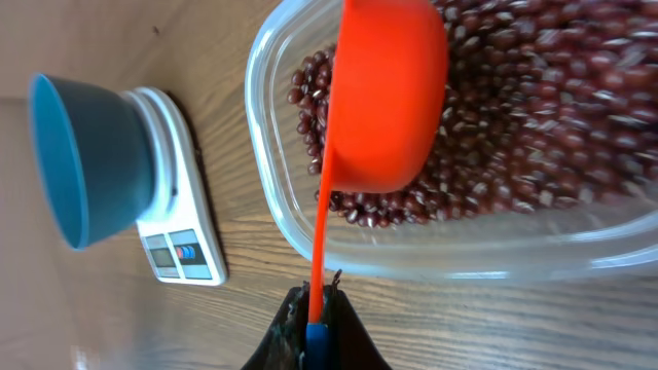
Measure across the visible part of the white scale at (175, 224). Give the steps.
Actual span ≈ 21.5 cm
Edge pixels: (139, 87), (191, 284)
Span in the image = √((191 − 139)² + (284 − 87)²) = 204 px
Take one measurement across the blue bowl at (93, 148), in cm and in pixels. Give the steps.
Actual span ≈ 13.8 cm
Edge pixels: (76, 82), (112, 234)
Span in the image = √((112 − 76)² + (234 − 82)²) = 156 px
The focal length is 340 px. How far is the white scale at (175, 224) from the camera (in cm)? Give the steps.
Depth = focal length × actual span ÷ span in the image = 340 × 21.5 ÷ 204 = 35.8 cm
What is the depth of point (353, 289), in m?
0.233
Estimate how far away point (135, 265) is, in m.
0.518
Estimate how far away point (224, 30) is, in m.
0.282
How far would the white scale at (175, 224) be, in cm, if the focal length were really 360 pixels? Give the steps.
Depth = focal length × actual span ÷ span in the image = 360 × 21.5 ÷ 204 = 37.9 cm
